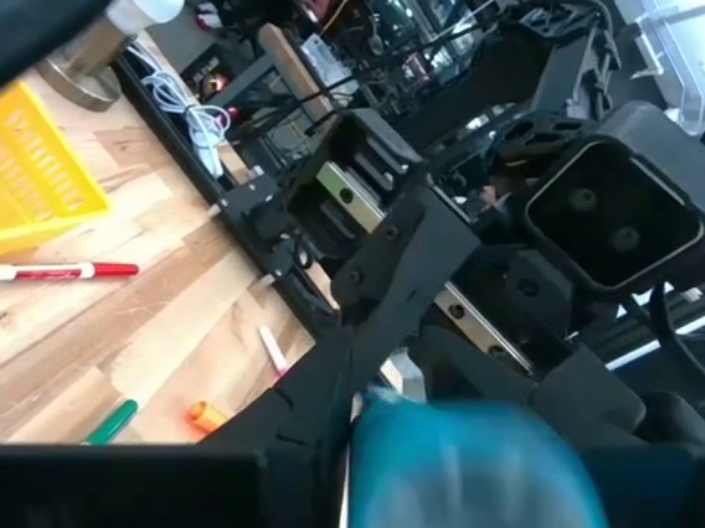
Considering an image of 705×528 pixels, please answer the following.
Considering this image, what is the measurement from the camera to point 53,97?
0.442 metres

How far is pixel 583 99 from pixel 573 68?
28 mm

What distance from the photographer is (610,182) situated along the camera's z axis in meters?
0.149

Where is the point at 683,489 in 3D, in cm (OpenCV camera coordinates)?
(2.5, 1.7, 3.6)

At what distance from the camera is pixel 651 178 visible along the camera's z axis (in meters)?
0.142

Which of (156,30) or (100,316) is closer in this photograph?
(100,316)

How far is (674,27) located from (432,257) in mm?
4692

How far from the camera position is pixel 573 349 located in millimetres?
162

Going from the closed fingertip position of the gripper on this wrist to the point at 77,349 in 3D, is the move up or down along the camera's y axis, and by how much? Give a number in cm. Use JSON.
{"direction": "down", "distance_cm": 3.8}

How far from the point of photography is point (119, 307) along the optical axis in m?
0.370

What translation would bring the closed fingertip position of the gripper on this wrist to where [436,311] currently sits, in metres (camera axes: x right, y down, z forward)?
(0.023, -0.002, 0.072)

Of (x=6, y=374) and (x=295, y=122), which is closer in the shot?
(x=6, y=374)

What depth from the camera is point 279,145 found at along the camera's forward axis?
300.8 centimetres

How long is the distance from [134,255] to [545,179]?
0.364 m

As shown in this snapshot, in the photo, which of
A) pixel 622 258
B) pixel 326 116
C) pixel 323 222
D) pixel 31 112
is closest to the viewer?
pixel 622 258

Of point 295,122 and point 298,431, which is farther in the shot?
point 295,122

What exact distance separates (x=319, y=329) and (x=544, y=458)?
1.895ft

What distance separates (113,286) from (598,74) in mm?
414

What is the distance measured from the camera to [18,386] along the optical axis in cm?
26.9

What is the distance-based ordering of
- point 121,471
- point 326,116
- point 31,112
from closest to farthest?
point 121,471 → point 31,112 → point 326,116

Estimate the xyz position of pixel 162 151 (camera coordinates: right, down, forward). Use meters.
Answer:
(-0.224, -0.132, 0.559)

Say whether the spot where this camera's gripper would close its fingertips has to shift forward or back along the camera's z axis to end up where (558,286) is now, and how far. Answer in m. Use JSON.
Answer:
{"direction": "forward", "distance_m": 0.052}

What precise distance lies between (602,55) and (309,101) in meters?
1.564

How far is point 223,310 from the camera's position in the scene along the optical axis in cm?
48.9

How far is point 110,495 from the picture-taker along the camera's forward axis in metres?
0.035

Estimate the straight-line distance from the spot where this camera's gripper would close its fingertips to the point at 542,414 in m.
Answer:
0.046

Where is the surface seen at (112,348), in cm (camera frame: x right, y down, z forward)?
(-17.4, 6.1, 34.2)
